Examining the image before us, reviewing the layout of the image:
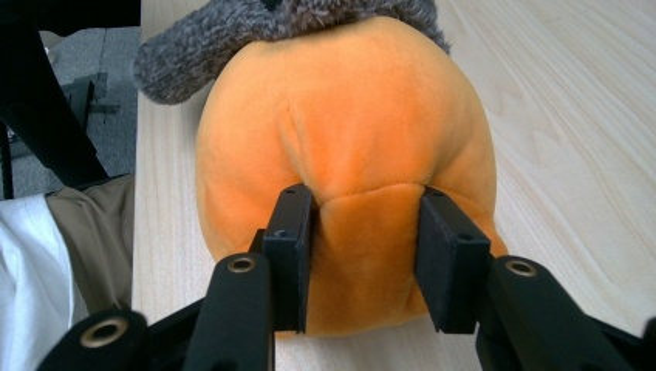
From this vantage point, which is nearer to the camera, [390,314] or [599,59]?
[390,314]

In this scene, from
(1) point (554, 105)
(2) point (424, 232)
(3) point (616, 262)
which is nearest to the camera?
(2) point (424, 232)

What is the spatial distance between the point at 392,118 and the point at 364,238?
0.107 feet

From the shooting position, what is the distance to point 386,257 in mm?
91

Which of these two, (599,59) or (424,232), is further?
(599,59)

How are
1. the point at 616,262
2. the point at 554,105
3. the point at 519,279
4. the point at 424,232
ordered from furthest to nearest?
1. the point at 554,105
2. the point at 616,262
3. the point at 424,232
4. the point at 519,279

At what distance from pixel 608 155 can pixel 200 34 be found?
236 mm

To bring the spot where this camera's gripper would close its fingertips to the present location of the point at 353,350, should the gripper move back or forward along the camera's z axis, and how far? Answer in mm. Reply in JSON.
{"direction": "forward", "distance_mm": 40}

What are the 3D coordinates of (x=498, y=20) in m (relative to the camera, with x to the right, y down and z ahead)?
(0.140, -0.135, 0.273)

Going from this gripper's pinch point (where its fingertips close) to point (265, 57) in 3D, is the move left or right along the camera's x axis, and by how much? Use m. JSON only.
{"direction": "left", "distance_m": 0.028}

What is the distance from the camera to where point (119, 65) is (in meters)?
1.297

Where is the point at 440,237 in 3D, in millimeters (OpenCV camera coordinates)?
(25, 12, 75)

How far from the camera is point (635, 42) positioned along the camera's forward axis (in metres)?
0.251

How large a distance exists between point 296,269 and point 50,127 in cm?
43.6

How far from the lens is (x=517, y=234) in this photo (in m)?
0.177

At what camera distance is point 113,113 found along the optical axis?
116.5cm

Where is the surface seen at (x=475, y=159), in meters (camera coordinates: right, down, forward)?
(0.046, -0.008, 0.104)

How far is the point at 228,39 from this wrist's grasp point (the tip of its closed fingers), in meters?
0.092

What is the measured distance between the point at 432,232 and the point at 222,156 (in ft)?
0.206

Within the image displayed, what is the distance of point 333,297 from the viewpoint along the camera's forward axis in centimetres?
9.4

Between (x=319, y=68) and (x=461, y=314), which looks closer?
(x=461, y=314)

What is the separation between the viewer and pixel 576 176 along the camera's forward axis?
7.62 inches

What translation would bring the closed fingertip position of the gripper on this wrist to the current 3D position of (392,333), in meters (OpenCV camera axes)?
(0.021, 0.062, 0.043)

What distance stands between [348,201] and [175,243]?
13.6cm

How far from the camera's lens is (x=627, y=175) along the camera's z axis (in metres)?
0.192

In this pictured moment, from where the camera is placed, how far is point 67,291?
0.804 ft

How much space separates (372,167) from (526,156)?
0.160 metres
